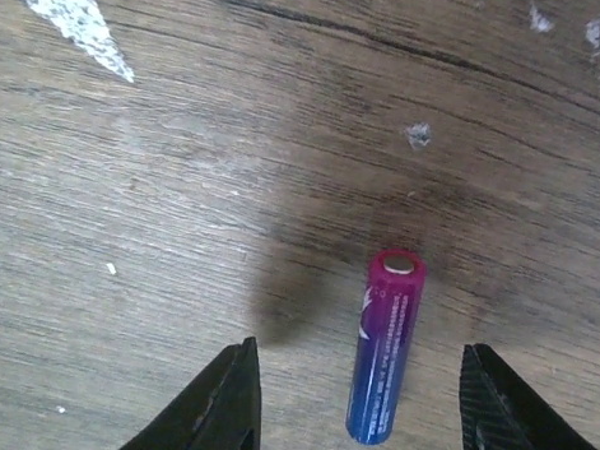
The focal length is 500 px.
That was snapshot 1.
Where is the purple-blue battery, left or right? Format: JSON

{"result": "right"}

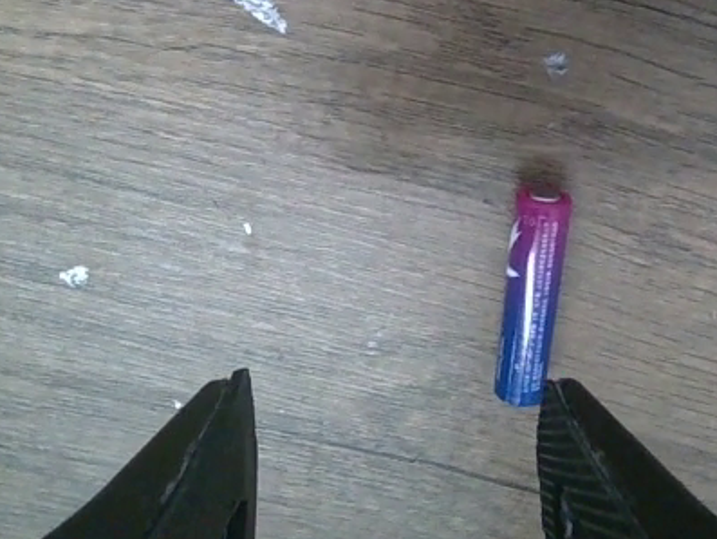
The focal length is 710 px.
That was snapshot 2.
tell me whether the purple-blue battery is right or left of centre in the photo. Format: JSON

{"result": "right"}

